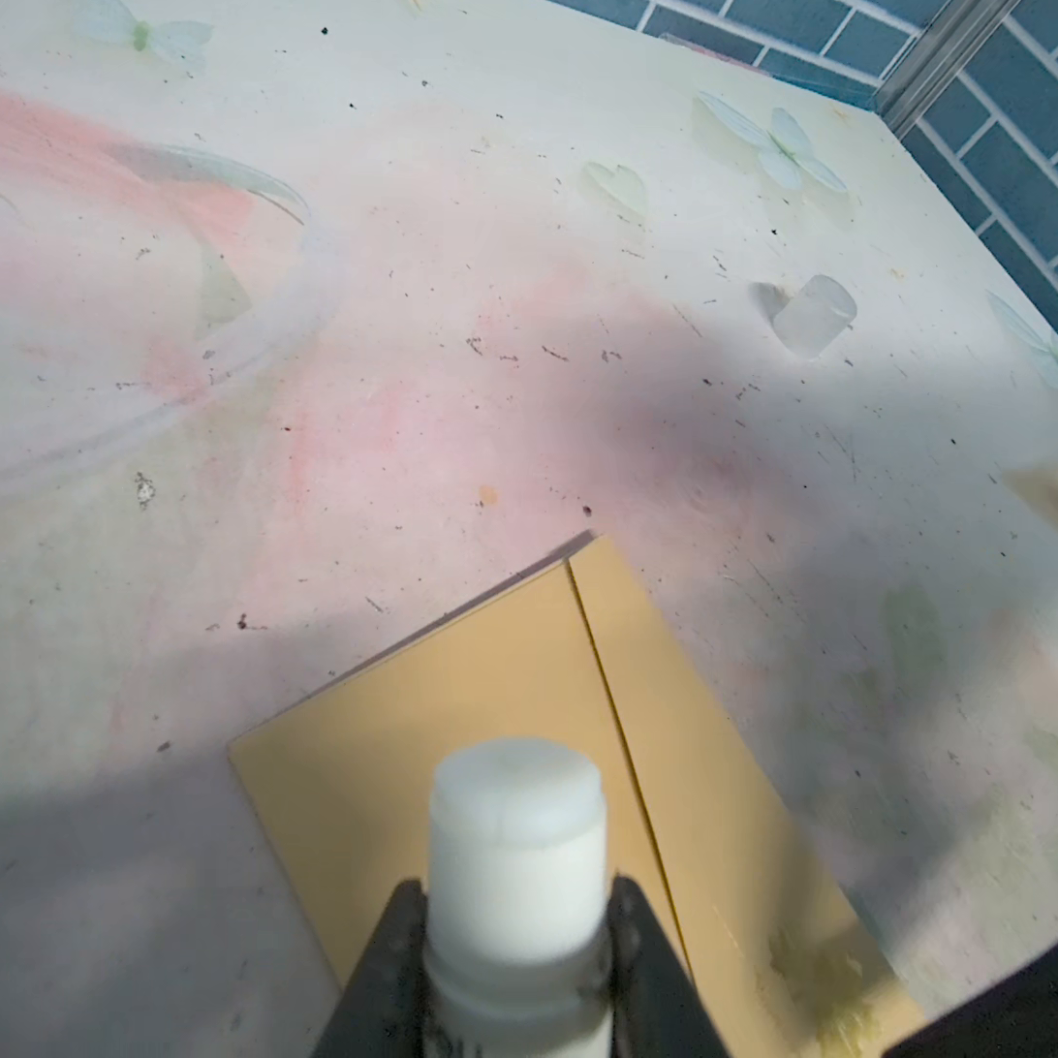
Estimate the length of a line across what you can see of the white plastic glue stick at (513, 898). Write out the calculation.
Actual size ≈ 2.1 cm
Edges: (428, 898), (606, 898)
Apparent size = 606 − 428 = 178 px
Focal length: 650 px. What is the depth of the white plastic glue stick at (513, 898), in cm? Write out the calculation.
Distance from the camera = focal length × actual size ÷ apparent size = 650 × 2.1 ÷ 178 = 7.7 cm
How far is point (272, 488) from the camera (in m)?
0.159
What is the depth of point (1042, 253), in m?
0.537
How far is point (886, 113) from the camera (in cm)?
59.4
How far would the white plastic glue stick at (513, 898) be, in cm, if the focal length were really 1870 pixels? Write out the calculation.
Distance from the camera = focal length × actual size ÷ apparent size = 1870 × 2.1 ÷ 178 = 22.1 cm
